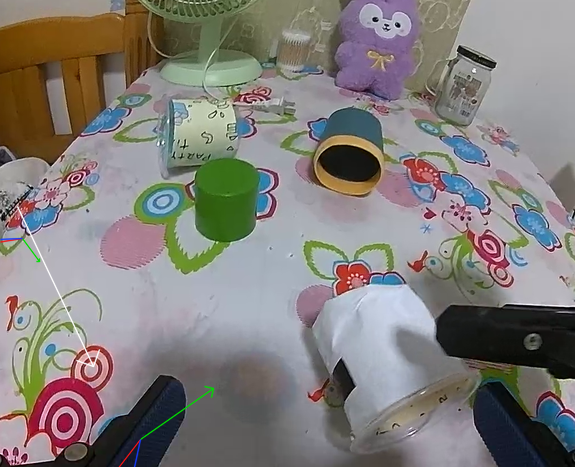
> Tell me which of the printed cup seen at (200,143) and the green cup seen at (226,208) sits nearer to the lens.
green cup
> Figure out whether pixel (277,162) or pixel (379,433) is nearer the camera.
pixel (379,433)
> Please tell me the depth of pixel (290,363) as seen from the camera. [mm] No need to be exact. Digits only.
207
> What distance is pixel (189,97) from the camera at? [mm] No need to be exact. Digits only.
474
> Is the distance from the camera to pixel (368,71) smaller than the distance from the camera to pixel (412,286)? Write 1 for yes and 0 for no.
0
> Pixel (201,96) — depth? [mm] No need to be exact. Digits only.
480
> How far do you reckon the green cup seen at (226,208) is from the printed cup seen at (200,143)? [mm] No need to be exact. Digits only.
89
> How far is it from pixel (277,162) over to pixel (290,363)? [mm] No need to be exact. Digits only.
223
